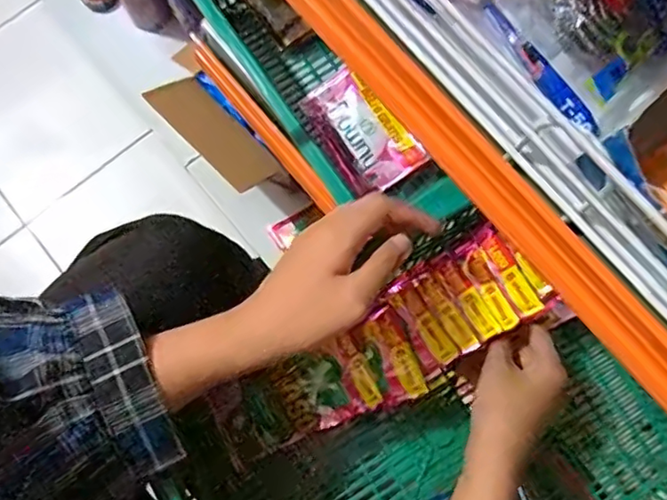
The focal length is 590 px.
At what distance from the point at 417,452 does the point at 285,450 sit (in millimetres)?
106

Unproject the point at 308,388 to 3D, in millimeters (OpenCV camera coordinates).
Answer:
(-19, 105, 447)

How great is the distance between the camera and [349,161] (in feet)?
1.739

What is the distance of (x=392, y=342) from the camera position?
17.14 inches

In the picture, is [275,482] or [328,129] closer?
[275,482]

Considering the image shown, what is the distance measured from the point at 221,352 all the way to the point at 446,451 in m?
0.229

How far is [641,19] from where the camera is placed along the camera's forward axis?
10.58 inches

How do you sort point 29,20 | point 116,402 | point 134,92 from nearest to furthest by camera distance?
point 116,402, point 29,20, point 134,92

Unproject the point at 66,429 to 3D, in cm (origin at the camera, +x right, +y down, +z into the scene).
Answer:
(-14.2, 9.5, 31.1)

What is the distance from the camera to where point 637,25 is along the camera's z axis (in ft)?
0.881

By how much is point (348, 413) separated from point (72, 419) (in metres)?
0.198

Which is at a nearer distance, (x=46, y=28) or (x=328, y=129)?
(x=328, y=129)

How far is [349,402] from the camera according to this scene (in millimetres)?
439

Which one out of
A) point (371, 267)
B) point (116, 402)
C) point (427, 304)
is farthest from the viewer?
point (427, 304)

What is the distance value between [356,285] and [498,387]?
0.144 m

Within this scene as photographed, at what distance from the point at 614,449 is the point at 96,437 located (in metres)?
0.411

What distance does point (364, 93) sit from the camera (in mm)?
524

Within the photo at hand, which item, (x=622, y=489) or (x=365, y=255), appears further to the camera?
(x=622, y=489)

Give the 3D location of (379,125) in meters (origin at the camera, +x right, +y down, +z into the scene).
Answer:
(0.040, -0.110, 0.515)

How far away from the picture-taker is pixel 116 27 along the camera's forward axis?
178.3cm

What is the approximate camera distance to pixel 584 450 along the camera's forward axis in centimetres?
49.7

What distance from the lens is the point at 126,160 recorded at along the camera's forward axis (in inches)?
86.90

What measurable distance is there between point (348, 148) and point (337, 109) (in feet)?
0.118
